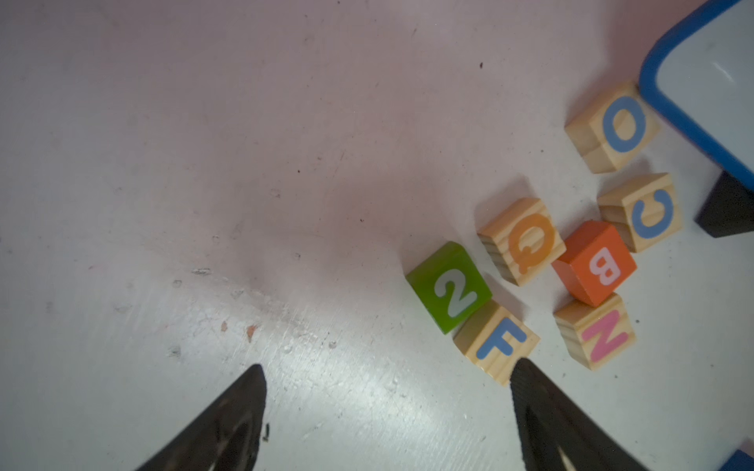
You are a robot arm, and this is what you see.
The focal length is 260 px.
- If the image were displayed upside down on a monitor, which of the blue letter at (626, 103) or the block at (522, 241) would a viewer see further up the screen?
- The block
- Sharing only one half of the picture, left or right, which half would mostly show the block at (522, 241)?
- Right
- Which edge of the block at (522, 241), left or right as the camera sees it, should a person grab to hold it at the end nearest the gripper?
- Left
